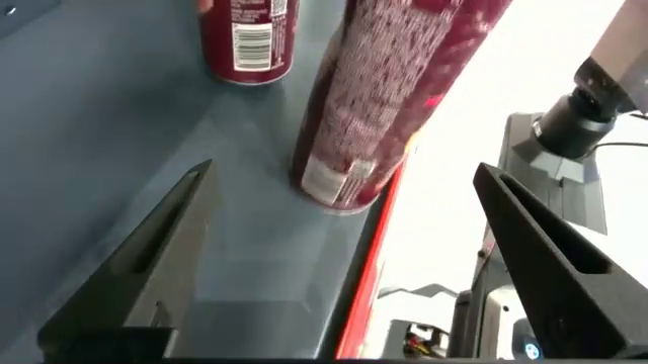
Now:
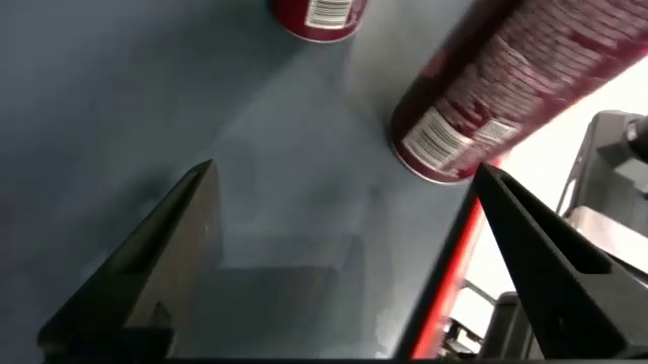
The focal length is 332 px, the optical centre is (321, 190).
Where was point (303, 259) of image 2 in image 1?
[220, 303]
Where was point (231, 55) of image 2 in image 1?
[142, 129]
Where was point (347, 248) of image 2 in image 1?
[260, 286]
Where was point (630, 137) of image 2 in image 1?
[537, 133]
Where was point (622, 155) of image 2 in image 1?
[534, 150]
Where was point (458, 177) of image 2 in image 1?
[357, 204]
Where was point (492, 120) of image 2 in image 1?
[354, 161]
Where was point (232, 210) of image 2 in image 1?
hidden
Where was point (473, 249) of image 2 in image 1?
[377, 265]
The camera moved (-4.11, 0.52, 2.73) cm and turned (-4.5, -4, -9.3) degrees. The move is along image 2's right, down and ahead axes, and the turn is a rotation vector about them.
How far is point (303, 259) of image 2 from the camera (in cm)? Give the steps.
Same point in image 1: (220, 303)
Lens distortion: small
Without the rotation = (220, 303) rotated by (4.5, 4, 9.3) degrees = (233, 258)
Parallax in x = 233 - 303 = -70 px
Pixels from centre = 233 - 321 = -88 px
Depth = (focal length * move right - pixels from centre * move ahead) / parallax = (332 * (-4.11) - (-88) * 2.73) / (-70) = (-1364.52 - (-240.24)) / (-70) = -1124.28 / (-70) = 16.1 cm
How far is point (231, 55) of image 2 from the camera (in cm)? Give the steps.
Same point in image 1: (142, 129)
Lens distortion: small
Without the rotation = (142, 129) rotated by (4.5, 4, 9.3) degrees = (181, 78)
Parallax in x = 181 - 231 = -50 px
Pixels from centre = 181 - 321 = -140 px
Depth = (focal length * move right - pixels from centre * move ahead) / parallax = (332 * (-4.11) - (-140) * 2.73) / (-50) = (-1364.52 - (-382.2)) / (-50) = -982.32 / (-50) = 19.6 cm
